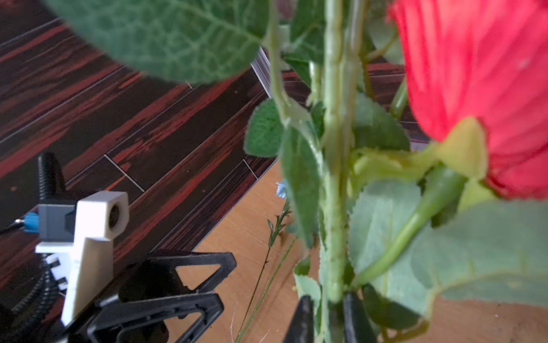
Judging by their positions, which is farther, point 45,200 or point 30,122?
point 30,122

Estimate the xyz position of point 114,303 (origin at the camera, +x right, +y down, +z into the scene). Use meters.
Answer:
(-0.120, 0.095, 0.244)

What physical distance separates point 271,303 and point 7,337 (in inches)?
12.56

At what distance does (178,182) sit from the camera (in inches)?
29.72

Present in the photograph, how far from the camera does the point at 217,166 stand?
2.648 feet

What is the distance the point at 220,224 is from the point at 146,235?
17.6 cm

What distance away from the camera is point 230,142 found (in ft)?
2.672

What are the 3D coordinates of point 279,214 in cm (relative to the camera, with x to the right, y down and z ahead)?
(1.9, 8.8, 62.2)

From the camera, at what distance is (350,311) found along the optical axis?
82 millimetres

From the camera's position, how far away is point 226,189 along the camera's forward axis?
32.89 inches

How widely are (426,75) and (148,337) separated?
259 mm

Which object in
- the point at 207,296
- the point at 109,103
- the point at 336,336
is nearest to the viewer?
the point at 336,336

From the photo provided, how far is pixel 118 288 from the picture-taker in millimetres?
254

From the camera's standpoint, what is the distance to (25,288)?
0.842 feet

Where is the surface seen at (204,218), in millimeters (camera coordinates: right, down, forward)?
(-185, 120, 815)

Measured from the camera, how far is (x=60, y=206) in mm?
236

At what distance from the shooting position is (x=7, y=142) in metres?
0.577

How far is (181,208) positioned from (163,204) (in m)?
0.045

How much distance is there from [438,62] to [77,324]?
0.941 feet

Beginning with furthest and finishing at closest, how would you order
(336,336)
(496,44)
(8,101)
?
(8,101) > (336,336) > (496,44)

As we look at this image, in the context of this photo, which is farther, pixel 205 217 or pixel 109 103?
pixel 205 217

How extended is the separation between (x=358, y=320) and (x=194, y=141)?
725 millimetres

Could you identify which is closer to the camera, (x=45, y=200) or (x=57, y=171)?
(x=45, y=200)
